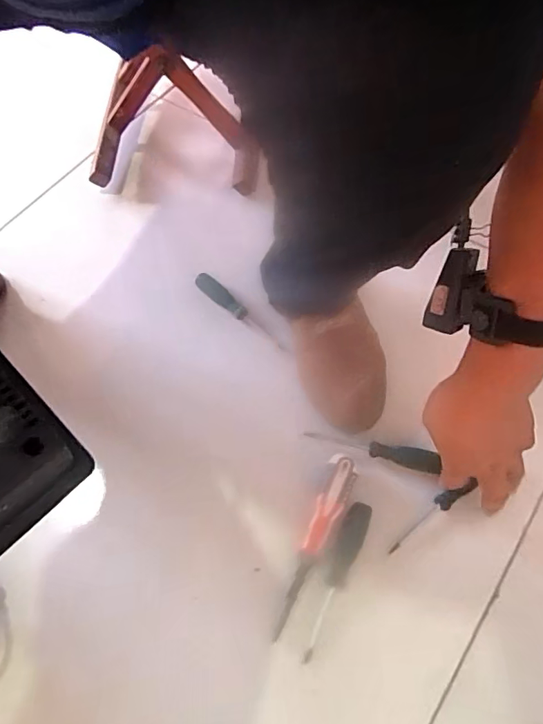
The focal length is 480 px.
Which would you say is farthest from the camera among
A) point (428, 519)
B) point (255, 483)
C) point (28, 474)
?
point (255, 483)

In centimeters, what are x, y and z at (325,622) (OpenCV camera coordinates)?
(5.1, 25.0, 46.2)

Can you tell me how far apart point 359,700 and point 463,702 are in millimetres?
120

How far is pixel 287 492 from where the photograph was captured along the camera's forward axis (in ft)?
1.771

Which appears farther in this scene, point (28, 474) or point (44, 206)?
point (44, 206)

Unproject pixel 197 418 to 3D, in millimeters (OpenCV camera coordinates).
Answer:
(-105, 78, 663)

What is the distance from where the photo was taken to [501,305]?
0.351 m

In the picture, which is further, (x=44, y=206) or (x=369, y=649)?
(x=44, y=206)

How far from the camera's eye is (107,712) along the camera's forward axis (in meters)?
0.438

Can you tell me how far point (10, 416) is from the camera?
0.805 feet

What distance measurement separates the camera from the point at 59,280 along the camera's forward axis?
2.239 feet

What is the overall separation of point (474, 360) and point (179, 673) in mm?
400

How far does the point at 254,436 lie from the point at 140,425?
6.08 inches

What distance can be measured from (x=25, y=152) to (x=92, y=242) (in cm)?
16.0

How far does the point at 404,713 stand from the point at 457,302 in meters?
0.367

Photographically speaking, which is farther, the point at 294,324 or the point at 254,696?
the point at 294,324

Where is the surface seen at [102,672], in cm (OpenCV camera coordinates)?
(-16.4, 30.0, 45.2)

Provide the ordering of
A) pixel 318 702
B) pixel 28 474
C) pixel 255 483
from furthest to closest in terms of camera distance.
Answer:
pixel 255 483
pixel 318 702
pixel 28 474

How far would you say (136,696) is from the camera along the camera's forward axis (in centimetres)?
44.6

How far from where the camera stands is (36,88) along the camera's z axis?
708mm

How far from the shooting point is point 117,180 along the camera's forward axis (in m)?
0.731

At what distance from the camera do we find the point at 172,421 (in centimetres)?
65.4

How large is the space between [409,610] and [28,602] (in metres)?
0.382
